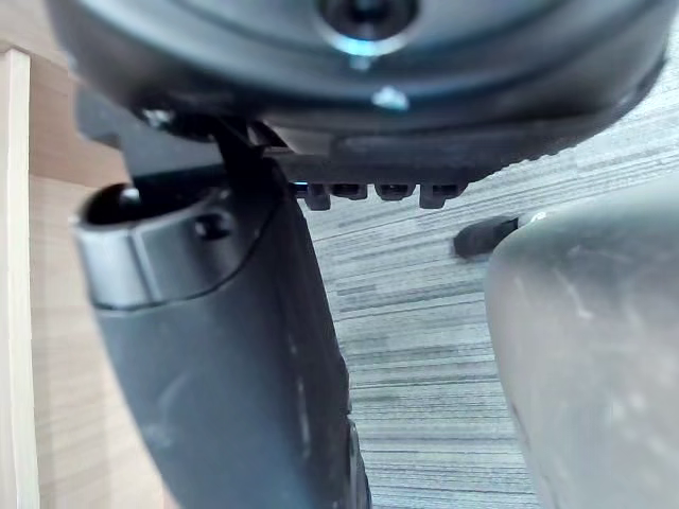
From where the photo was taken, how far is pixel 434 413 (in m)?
0.602

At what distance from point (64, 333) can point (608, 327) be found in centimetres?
77.0

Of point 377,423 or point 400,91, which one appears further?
point 377,423

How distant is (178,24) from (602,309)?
0.166 m

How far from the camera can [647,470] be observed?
110mm

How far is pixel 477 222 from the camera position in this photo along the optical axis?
1.911 feet

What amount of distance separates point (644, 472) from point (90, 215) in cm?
17.7

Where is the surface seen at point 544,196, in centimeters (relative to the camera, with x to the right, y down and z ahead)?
(33.5, -10.9, 54.1)

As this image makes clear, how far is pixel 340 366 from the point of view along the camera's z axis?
91 mm

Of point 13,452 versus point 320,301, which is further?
point 13,452

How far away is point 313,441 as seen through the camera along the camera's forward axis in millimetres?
71

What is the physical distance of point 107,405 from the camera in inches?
24.99

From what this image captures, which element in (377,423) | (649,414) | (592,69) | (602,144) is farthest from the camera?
(377,423)

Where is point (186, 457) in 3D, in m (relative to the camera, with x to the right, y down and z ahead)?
(-0.029, 0.035, 0.057)

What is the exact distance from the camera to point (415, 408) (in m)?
0.616

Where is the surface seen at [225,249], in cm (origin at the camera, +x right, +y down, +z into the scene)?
(-1.9, -0.2, 4.9)

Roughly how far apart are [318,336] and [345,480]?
0.156 feet

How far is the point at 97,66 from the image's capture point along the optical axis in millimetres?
45

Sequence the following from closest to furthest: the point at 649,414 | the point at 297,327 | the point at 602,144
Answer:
the point at 297,327 → the point at 649,414 → the point at 602,144

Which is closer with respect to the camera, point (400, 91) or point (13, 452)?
point (400, 91)

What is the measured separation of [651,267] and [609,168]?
511 millimetres

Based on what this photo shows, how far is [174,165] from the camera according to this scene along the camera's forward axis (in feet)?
0.164

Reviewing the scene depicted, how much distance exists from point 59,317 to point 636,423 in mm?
776
